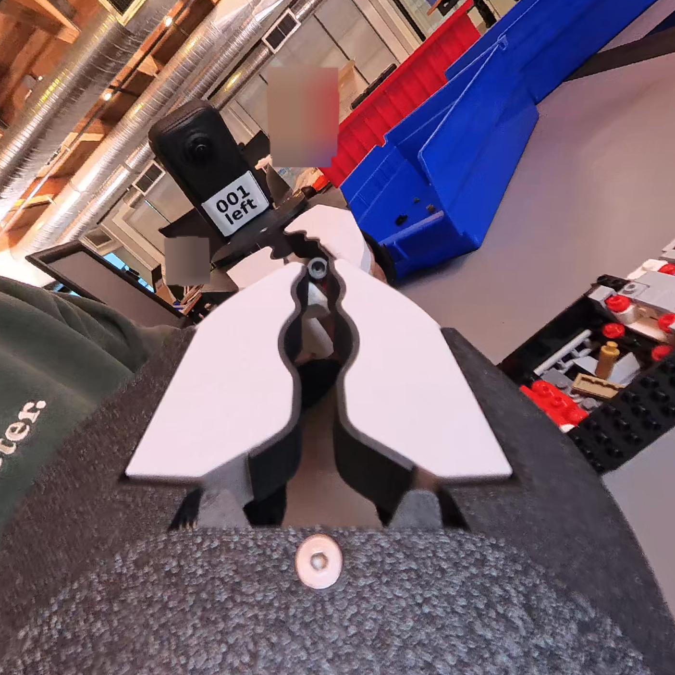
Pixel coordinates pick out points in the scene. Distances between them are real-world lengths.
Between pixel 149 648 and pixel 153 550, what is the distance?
1.0 centimetres

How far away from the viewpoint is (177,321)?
0.901m

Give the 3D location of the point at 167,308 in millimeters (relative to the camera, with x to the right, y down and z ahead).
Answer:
(-410, -81, 911)

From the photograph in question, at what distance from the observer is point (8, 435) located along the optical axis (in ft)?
0.778

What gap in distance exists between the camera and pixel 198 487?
65 millimetres

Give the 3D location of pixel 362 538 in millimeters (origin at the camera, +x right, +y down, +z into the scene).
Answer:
(3, 26, 56)

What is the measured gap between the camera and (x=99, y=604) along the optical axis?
4.9cm

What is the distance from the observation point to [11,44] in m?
2.940

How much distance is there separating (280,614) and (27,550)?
0.038m

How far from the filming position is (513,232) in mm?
322

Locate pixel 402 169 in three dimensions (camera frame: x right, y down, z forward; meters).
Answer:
(0.103, -0.272, 0.584)

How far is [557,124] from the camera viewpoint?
1.334ft

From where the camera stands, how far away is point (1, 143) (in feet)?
10.122

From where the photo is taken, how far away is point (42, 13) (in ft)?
8.462

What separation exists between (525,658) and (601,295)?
0.172 meters

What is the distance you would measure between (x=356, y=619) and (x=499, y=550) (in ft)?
0.067
